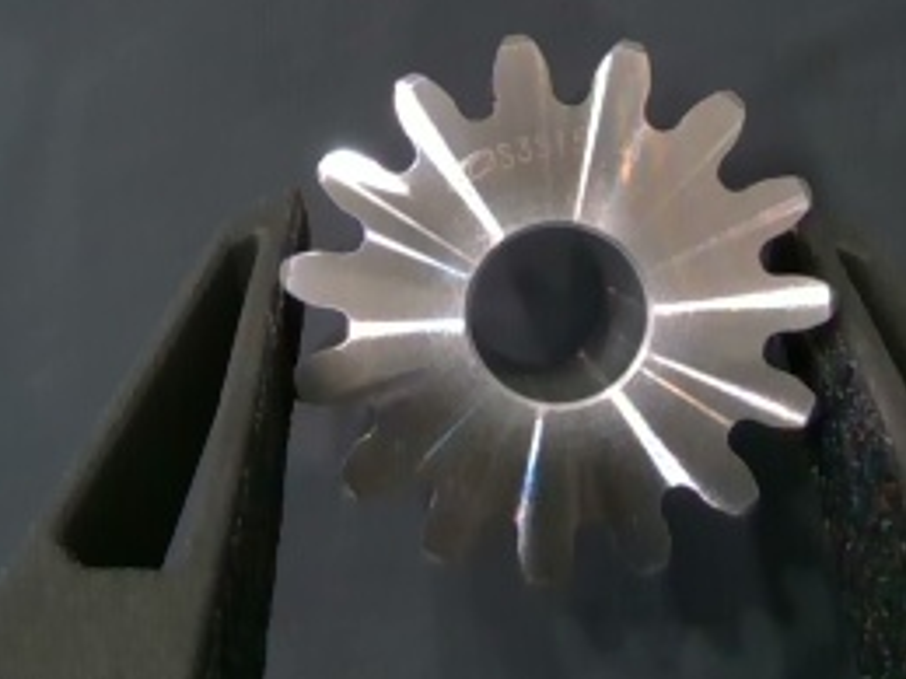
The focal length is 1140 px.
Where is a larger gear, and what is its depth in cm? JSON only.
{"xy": [596, 232], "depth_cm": 10.1}
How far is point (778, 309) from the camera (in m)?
0.100
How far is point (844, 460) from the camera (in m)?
0.099
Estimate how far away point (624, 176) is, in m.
0.101
